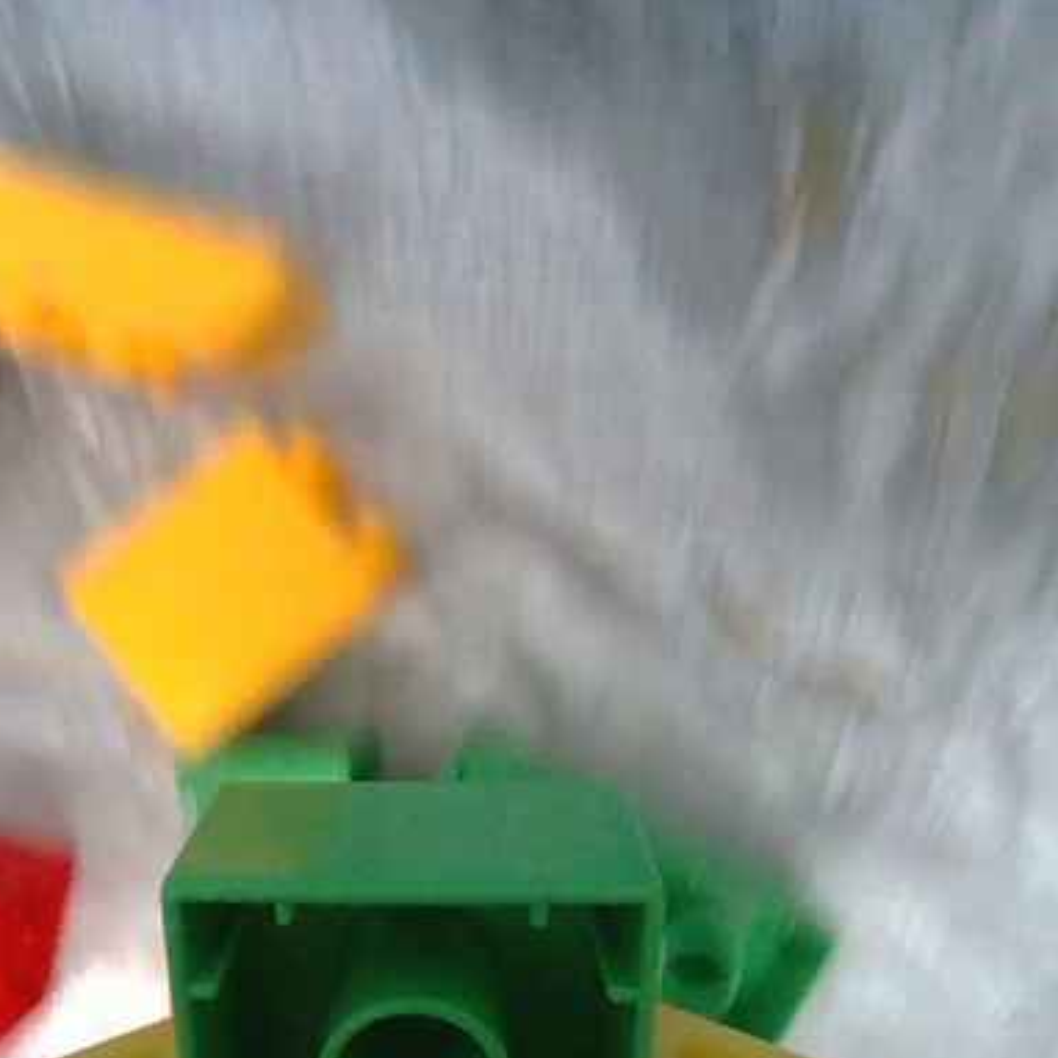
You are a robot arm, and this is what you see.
Input: Setting something down next to the orange lego located at (214, 602) but not between the orange lego located at (214, 602) and the green lego located at (416, 965), which side of the orange lego located at (214, 602) should it go, left or right?
Output: left
Input: Does moving the orange lego located at (214, 602) to the image centre require increasing its x-coordinate?
Output: yes
